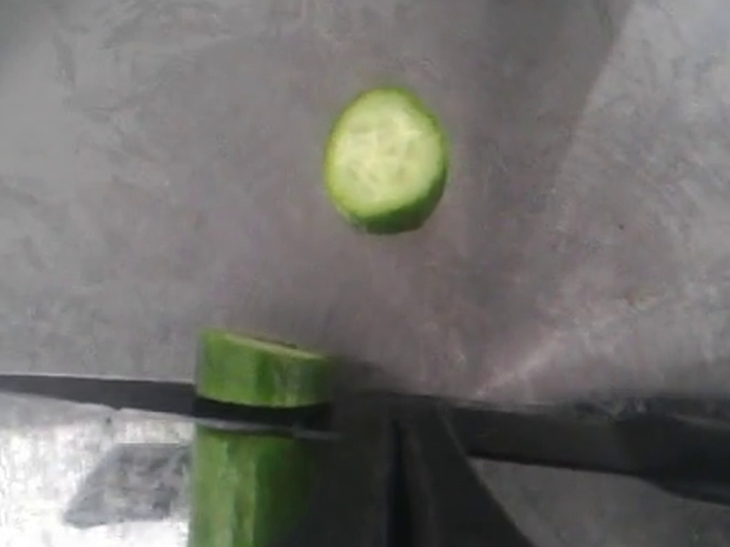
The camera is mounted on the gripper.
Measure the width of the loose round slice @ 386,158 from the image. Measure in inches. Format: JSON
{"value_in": 0.9}
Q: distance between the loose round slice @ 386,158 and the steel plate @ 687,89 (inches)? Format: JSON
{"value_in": 2.4}
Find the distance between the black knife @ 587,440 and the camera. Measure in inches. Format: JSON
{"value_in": 5.7}
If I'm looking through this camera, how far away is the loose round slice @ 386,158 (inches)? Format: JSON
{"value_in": 5.4}
